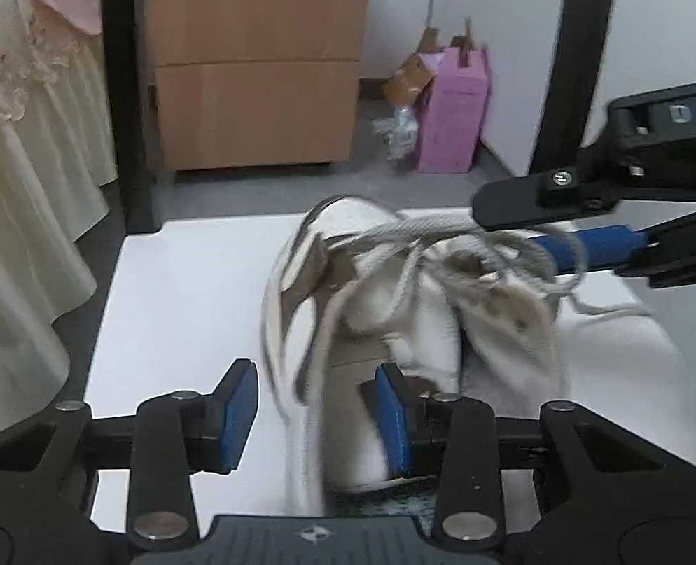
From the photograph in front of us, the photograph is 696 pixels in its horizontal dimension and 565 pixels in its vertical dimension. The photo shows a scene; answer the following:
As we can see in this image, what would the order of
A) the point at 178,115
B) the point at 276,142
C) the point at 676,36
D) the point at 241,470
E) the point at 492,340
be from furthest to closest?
the point at 276,142 → the point at 178,115 → the point at 676,36 → the point at 241,470 → the point at 492,340

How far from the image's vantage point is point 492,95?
1.102m

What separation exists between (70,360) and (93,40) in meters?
0.584

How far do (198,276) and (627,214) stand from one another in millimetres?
694

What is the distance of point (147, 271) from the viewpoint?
0.311m

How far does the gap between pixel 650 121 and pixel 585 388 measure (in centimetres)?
18.4

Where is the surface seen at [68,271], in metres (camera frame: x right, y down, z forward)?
(-0.322, -0.008, 0.545)

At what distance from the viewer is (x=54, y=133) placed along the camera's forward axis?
1.964 feet

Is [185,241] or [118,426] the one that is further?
[185,241]

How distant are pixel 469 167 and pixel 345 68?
0.419 meters

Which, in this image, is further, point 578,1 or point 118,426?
point 578,1

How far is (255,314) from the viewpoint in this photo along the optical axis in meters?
0.294

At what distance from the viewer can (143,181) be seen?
31.7 centimetres

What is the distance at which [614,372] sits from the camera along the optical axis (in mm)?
282

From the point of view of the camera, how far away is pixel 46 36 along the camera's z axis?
563 mm

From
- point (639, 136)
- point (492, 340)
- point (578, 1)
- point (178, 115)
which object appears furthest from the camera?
point (178, 115)

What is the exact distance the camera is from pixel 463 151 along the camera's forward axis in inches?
46.83

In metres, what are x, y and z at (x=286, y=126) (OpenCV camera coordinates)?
(-0.124, -0.318, 1.031)

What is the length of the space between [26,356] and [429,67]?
981 mm

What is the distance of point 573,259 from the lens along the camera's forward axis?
0.667 ft

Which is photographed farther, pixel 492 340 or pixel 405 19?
pixel 405 19

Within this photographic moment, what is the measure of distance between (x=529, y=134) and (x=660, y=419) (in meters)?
0.857

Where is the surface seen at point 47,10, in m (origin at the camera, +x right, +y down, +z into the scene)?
(-0.410, -0.370, 0.559)
